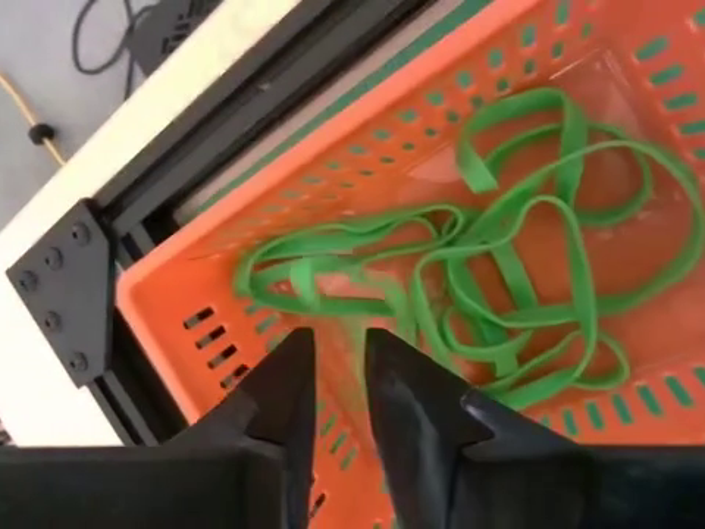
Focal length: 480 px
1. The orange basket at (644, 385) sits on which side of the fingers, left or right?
right
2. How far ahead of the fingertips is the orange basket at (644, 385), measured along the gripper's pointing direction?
20 millimeters
